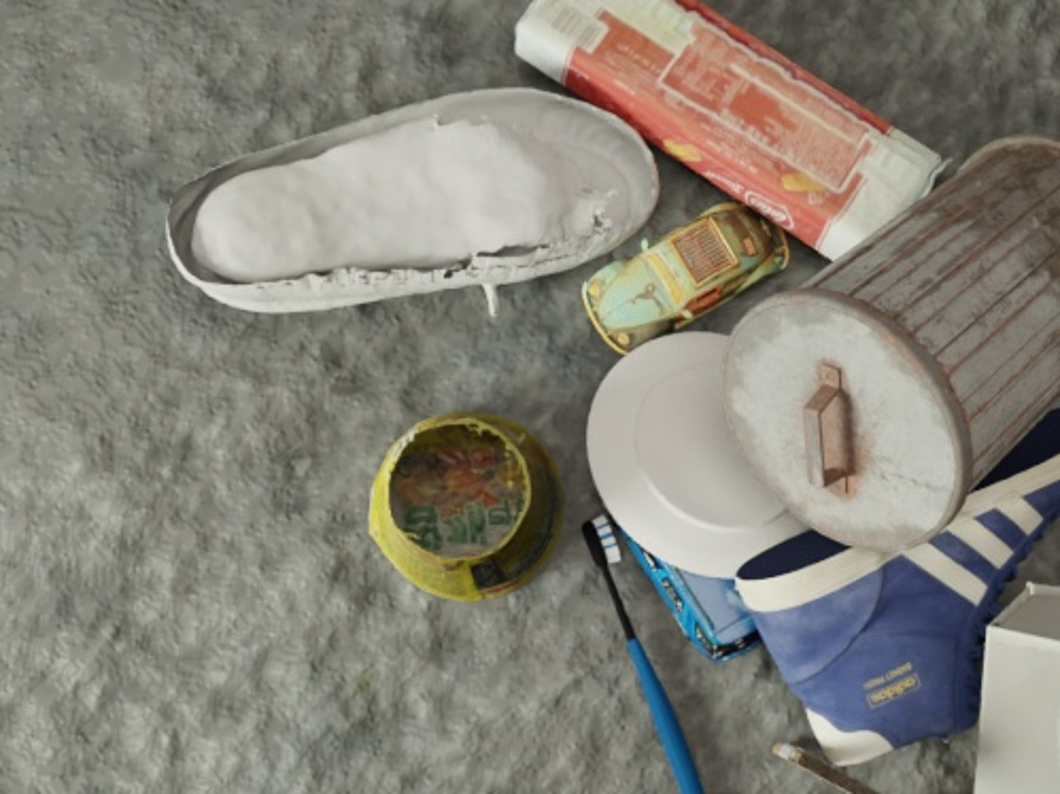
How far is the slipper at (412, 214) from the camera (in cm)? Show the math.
Opposite edges: (186, 282), (651, 152)
True size across the view ~ 24.5 cm
Size in pixels = sqrt((651 - 186)**2 + (282 - 152)**2) = 483 px
Focal length ~ 1950 px
Distance = focal length * true size / size in pixels = 1950 * 24.5 / 483 = 98.9 cm
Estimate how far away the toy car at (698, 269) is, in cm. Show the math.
Opposite edges: (590, 325), (774, 225)
True size across the view ~ 10.8 cm
Size in pixels = sqrt((774 - 590)**2 + (325 - 225)**2) = 209 px
Distance = focal length * true size / size in pixels = 1950 * 10.8 / 209 = 100.8 cm
